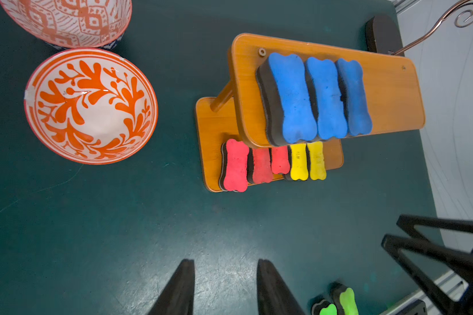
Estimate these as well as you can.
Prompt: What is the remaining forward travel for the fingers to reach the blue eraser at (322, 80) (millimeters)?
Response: ~121 millimeters.

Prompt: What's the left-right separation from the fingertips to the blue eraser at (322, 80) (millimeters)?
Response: 86 millimeters right.

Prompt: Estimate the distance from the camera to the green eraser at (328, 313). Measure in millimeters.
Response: ~322 millimeters.

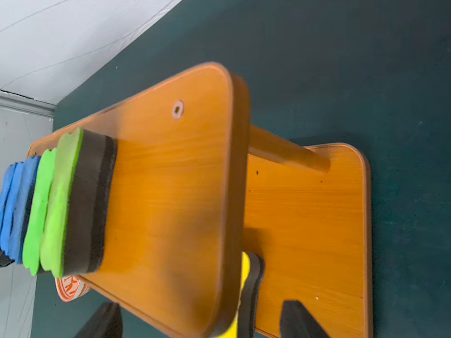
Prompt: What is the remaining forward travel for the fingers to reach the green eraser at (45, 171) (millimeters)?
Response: ~79 millimeters.

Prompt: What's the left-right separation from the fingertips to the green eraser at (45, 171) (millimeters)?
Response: 86 millimeters left.

